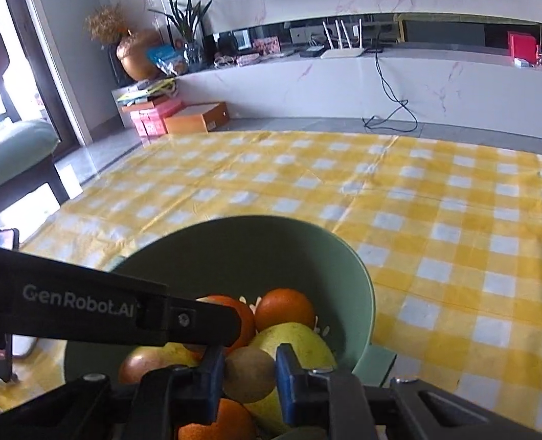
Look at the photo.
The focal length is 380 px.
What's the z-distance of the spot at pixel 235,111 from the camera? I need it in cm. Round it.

About 210 centimeters.

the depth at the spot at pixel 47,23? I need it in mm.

About 2098 millimeters.

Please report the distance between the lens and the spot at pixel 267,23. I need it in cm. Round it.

About 198 centimeters.

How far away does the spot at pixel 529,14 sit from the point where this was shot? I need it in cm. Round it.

About 127 centimeters.

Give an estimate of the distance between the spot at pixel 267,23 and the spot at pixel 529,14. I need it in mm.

About 1395 millimeters.

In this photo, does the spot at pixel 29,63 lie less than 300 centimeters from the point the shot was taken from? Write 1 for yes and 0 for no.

1

